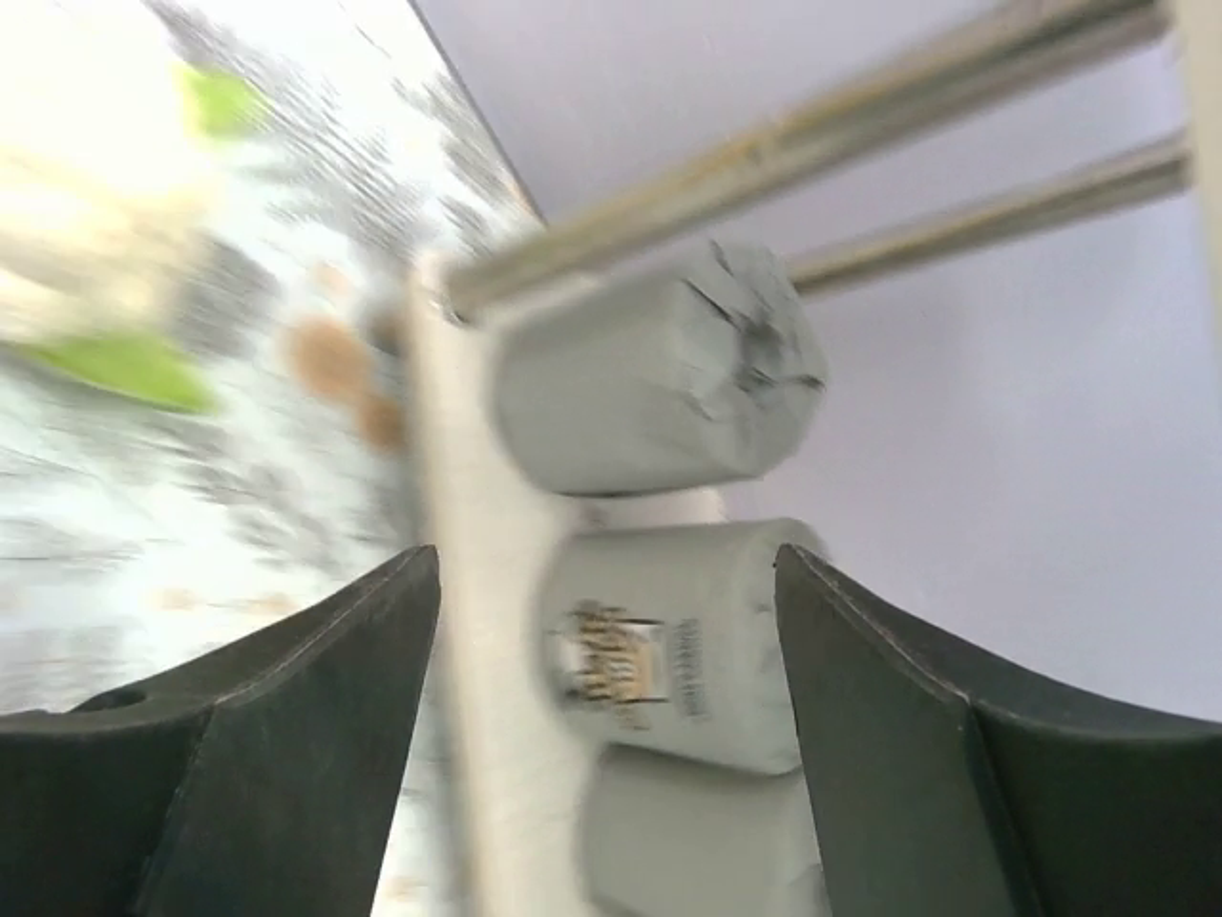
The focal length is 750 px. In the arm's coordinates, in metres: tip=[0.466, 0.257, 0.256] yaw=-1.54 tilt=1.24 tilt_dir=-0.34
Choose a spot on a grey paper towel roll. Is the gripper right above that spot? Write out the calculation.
Grey paper towel roll: pixel (676, 377)
Going straight down, the gripper lands at: (193, 594)
Offset right in the picture ~ 0.102 m
Offset up in the picture ~ 0.078 m
Picture right, in the arm's axes = (cos(yaw), sin(yaw)) = (cos(-1.54), sin(-1.54)) = (0.031, -1.000)
Picture up, in the arm's axes = (-sin(yaw), cos(yaw)) = (1.000, 0.031)
Move = offset right * picture right + offset up * picture up = 0.102 * (0.031, -1.000) + 0.078 * (1.000, 0.031) = (0.081, -0.100) m
Goal = tip + move = (0.466, 0.257) + (0.081, -0.100) = (0.547, 0.157) m
Length of the move = sqrt(0.081**2 + (-0.100)**2) = 0.129 m
Lined up (within 0.02 m)? 0.129 >= 0.02, so no
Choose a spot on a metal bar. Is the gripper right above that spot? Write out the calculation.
Metal bar: pixel (913, 96)
Going straight down, the gripper lands at: (193, 594)
Offset right in the picture ~ 0.072 m
Offset up in the picture ~ 0.124 m
Picture right, in the arm's axes = (cos(yaw), sin(yaw)) = (cos(-1.54), sin(-1.54)) = (0.031, -1.000)
Picture up, in the arm's axes = (-sin(yaw), cos(yaw)) = (1.000, 0.031)
Move = offset right * picture right + offset up * picture up = 0.072 * (0.031, -1.000) + 0.124 * (1.000, 0.031) = (0.126, -0.068) m
Goal = tip + move = (0.466, 0.257) + (0.126, -0.068) = (0.592, 0.189) m
Length of the move = sqrt(0.126**2 + (-0.068)**2) = 0.143 m
Lined up (within 0.02 m)? 0.143 >= 0.02, so no
